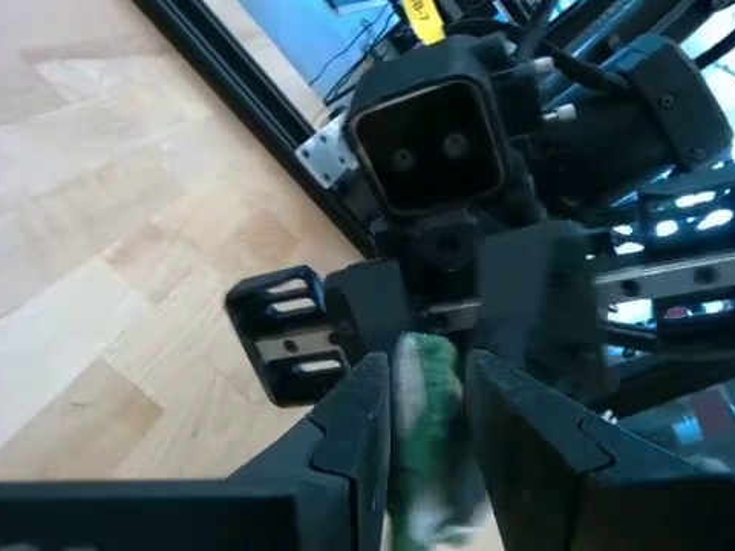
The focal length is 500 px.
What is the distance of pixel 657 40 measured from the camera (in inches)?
7.70

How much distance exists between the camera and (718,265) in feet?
0.478

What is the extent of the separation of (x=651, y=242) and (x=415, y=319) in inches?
3.12

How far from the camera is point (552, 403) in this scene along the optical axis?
3.03 inches

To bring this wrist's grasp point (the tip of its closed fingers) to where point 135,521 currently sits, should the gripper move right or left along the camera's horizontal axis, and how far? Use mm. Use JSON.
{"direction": "left", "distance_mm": 30}

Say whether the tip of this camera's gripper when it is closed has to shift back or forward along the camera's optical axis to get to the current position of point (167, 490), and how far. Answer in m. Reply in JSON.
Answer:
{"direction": "back", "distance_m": 0.074}

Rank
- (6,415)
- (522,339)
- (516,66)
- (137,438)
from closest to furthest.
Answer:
(522,339) < (516,66) < (6,415) < (137,438)

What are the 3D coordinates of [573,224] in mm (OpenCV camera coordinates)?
(57, -14, 136)

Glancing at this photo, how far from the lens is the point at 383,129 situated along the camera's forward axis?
163mm

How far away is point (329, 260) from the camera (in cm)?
48.7

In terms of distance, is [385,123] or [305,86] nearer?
[385,123]

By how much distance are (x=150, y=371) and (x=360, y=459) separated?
0.270m

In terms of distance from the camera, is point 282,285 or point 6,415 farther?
point 6,415

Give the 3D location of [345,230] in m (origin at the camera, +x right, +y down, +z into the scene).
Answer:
(-0.023, -0.047, 0.525)

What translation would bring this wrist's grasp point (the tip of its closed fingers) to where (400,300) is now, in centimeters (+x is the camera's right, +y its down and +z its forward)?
(-0.3, -1.3, 3.9)

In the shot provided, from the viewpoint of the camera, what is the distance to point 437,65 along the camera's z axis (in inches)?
6.12

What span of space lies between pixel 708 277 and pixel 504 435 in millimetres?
108

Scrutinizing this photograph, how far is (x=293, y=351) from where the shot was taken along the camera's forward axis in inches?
7.91

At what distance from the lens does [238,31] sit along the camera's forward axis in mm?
552

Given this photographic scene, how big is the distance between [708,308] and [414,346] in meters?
0.104

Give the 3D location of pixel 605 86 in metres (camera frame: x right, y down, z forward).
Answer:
(0.098, -0.077, 0.200)

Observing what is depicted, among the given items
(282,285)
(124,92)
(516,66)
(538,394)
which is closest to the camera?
(538,394)

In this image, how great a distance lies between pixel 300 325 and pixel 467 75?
0.108m

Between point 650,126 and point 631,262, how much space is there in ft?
0.253

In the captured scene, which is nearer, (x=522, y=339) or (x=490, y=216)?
(x=522, y=339)

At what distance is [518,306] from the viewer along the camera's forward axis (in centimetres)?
13.0

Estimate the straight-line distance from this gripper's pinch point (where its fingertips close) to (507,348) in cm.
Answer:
2.8
